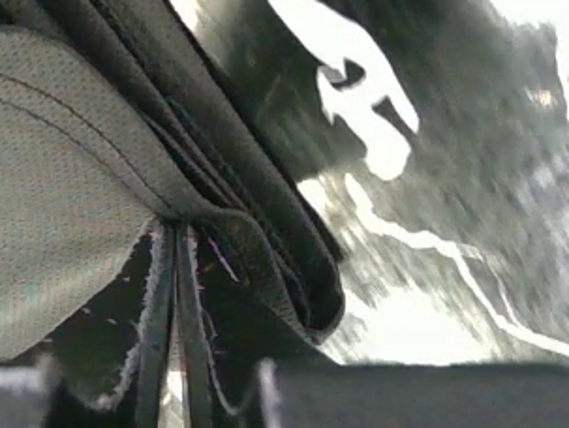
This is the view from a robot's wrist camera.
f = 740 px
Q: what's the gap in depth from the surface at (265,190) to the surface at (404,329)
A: 2.2 centimetres
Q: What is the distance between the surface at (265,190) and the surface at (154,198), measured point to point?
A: 2.2 centimetres
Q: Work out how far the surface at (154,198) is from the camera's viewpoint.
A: 14.4 centimetres
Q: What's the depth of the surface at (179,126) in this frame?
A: 13.4 centimetres
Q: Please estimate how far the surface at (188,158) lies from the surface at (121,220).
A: 2.3 centimetres
